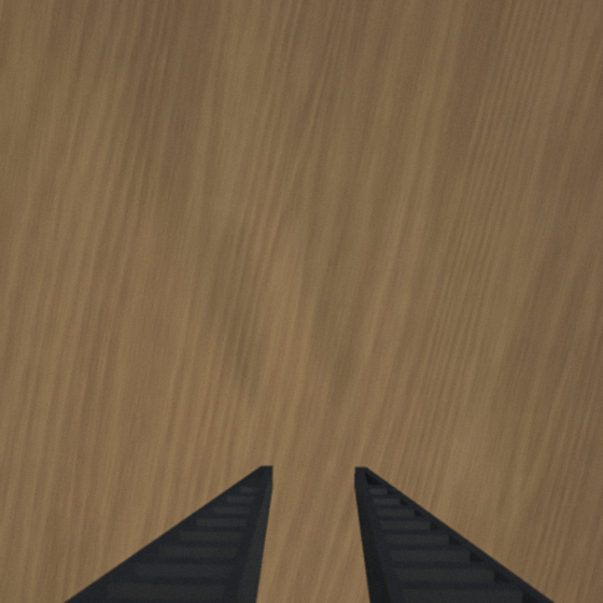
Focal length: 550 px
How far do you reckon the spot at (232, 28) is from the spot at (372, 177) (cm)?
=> About 5.7 centimetres apart.
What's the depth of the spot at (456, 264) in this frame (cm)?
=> It's roughly 15.9 centimetres from the lens.
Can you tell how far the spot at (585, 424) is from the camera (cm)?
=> 16.3 centimetres, roughly.
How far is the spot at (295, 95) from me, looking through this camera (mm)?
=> Looks like 155 millimetres.
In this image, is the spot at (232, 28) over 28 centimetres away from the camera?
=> no
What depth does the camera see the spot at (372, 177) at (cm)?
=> It's 15.7 centimetres away.
